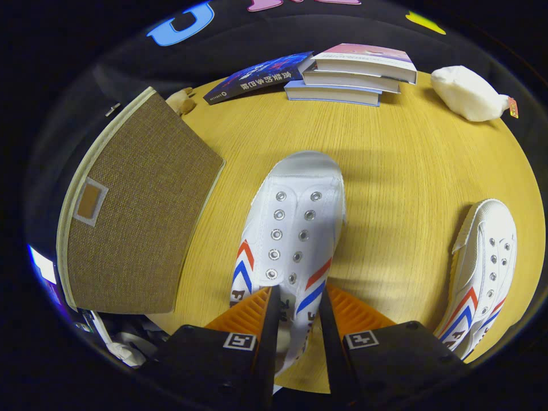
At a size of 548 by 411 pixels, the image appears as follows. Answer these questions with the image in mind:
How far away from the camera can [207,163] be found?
0.785 feet

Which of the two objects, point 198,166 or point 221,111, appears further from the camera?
point 221,111

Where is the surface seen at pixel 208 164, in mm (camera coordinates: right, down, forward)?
(-92, -64, 242)

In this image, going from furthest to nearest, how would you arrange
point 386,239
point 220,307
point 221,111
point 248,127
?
point 221,111, point 248,127, point 220,307, point 386,239

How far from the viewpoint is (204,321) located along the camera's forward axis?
180 mm

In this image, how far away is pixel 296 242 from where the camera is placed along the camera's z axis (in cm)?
13.2

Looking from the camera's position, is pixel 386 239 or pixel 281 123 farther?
pixel 281 123

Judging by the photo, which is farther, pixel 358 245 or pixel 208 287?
pixel 208 287

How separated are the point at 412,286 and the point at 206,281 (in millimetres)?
227

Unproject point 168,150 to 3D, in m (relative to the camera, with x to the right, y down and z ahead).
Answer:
(-0.120, -0.070, 0.177)

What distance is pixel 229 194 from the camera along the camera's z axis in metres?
0.247

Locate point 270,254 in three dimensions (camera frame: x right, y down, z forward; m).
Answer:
(-0.003, 0.042, 0.137)

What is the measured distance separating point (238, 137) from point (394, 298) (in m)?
0.333

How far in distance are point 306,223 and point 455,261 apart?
0.485ft

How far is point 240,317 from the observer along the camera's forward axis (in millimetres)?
88

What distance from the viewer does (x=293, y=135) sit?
0.847ft

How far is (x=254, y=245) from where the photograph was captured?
14.3cm

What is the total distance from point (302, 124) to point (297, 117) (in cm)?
2.5

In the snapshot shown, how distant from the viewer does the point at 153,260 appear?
178 mm

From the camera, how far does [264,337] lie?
0.071m

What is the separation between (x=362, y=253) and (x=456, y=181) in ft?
0.528

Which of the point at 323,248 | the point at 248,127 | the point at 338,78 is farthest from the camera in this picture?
the point at 248,127

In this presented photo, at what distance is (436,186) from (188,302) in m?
0.352
